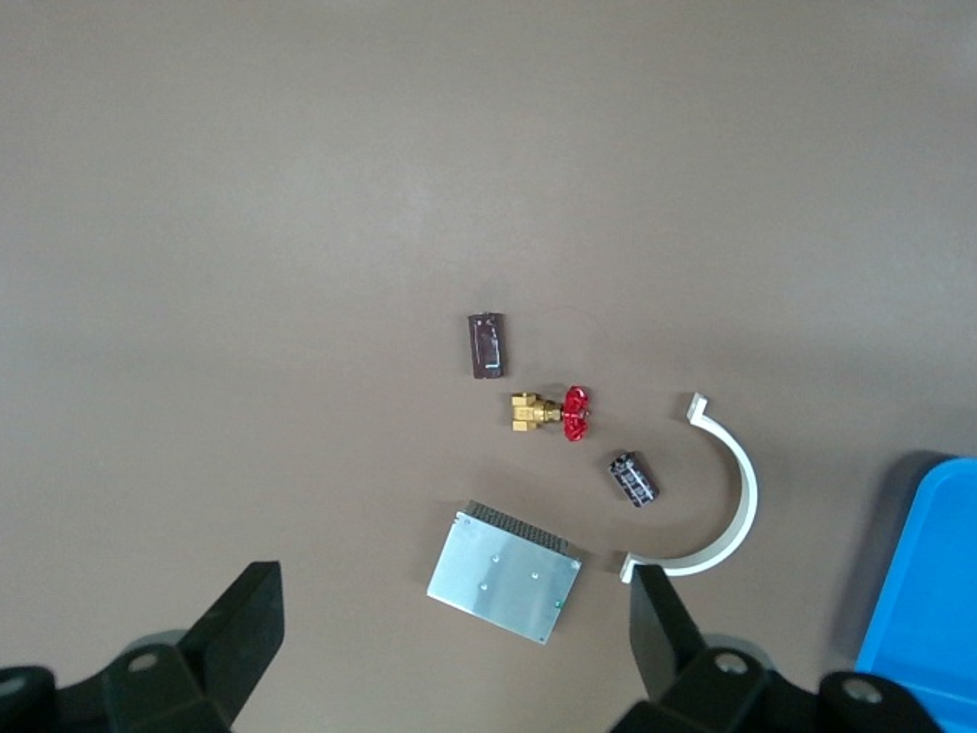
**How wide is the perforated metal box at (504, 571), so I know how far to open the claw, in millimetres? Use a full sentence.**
Width-wise, the perforated metal box at (504, 571) comes in at 129 mm.

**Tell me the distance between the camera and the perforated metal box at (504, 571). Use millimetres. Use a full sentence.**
The depth of the perforated metal box at (504, 571) is 582 mm.

